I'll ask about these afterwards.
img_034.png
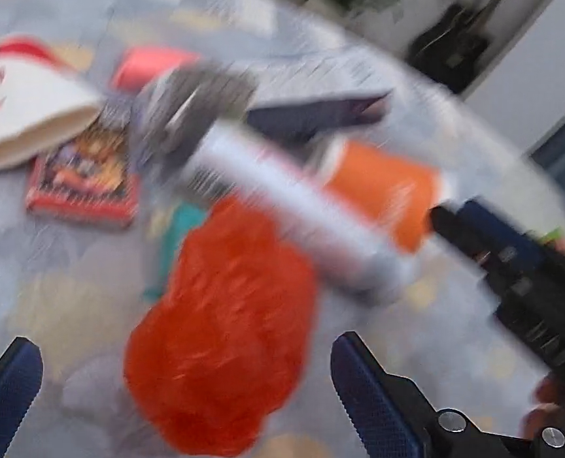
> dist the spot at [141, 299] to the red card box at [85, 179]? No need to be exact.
72 mm
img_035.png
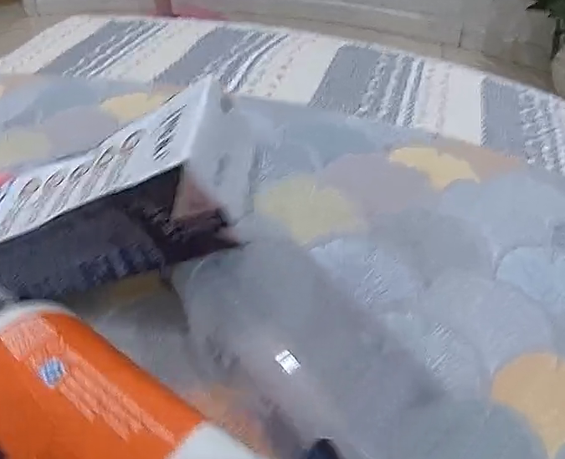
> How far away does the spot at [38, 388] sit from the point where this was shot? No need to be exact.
113 mm
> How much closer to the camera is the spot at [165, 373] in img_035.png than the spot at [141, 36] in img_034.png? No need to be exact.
125 mm
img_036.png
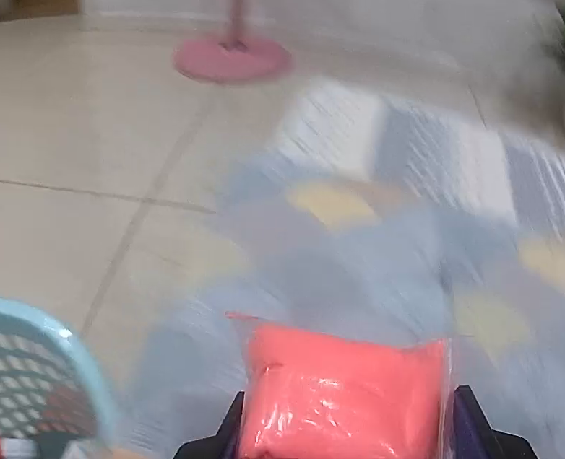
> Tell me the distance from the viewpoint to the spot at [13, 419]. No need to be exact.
360 mm
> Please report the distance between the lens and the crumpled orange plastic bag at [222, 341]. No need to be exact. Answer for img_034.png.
119 mm
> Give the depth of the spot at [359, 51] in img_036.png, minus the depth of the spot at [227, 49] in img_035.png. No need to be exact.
1066 mm
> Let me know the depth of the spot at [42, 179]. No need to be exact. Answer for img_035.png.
198 mm
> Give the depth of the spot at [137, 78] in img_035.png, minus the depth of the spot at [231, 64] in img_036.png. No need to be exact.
-897 mm
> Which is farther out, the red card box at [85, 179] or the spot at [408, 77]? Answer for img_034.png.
the spot at [408, 77]
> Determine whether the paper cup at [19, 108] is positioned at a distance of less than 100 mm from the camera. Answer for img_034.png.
no
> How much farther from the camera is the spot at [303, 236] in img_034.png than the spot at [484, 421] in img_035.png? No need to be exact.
57 mm
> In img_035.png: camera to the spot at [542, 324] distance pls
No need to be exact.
219 mm
